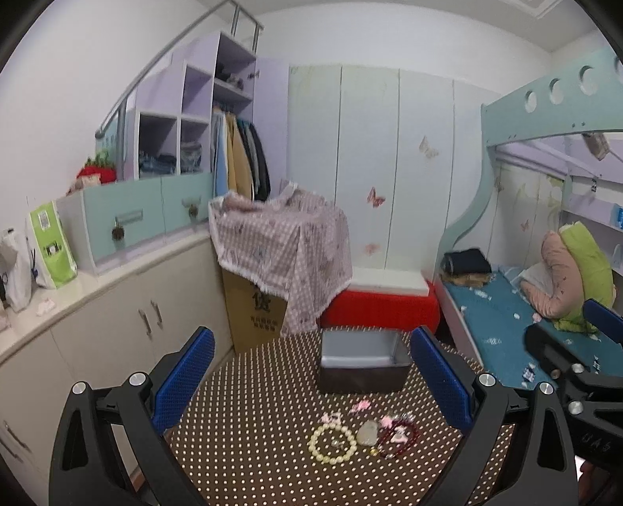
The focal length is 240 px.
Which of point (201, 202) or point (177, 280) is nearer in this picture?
point (177, 280)

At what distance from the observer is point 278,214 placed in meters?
1.217

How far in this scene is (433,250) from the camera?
5.295 feet

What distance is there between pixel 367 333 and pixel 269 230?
708 mm

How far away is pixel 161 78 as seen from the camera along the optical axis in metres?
0.825

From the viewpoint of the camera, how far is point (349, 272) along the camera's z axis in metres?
1.539

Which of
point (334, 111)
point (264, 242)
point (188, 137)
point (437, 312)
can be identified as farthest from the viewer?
point (334, 111)

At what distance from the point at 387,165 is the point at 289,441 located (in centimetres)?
161.2

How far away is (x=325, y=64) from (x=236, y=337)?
1.926 m

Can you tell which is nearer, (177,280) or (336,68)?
(177,280)

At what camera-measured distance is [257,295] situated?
1.169m

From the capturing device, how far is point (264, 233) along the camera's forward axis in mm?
1028

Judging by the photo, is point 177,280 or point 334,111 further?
point 334,111

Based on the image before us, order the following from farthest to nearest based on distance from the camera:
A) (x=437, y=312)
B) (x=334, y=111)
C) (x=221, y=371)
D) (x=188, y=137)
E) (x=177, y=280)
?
(x=334, y=111) > (x=437, y=312) > (x=188, y=137) > (x=177, y=280) > (x=221, y=371)

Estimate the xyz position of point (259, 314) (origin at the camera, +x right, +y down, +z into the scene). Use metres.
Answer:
(-0.268, 0.310, 1.205)

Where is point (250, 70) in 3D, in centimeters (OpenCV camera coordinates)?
(-45.2, -134.7, 140.0)

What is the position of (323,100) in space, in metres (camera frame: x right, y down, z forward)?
(0.079, -1.067, 1.475)

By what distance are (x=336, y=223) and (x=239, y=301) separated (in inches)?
27.80

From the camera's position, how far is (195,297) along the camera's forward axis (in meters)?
1.008

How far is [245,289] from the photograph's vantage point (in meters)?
1.177

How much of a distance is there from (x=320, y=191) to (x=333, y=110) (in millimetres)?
595

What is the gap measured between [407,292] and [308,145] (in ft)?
3.880

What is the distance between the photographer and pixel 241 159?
1.287m
